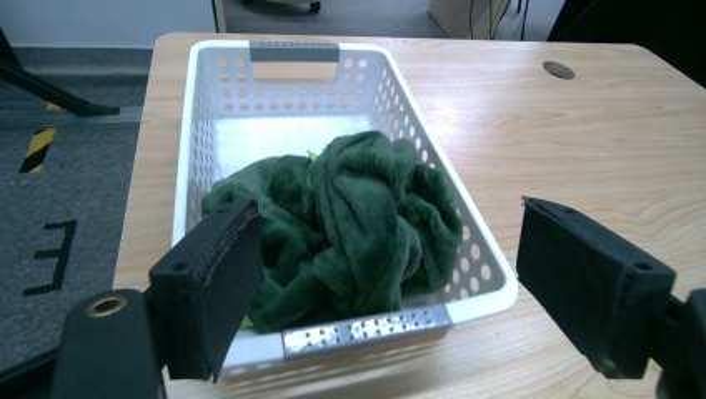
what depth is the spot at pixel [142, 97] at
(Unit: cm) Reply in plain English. 124.8 cm from the camera.
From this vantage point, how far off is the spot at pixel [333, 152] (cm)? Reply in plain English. About 21.7 cm from the camera.
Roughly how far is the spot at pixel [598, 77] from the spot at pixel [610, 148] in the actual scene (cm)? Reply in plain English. About 18.3 cm apart.
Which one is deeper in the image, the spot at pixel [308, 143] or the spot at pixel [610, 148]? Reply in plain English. I'd go with the spot at pixel [610, 148].
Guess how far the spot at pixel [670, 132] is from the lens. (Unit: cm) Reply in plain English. Looks like 46.6 cm.
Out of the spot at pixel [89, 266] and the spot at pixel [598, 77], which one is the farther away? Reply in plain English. The spot at pixel [89, 266], by depth.
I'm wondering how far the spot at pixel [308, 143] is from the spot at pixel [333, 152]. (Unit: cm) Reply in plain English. Roughly 13.6 cm in a straight line.
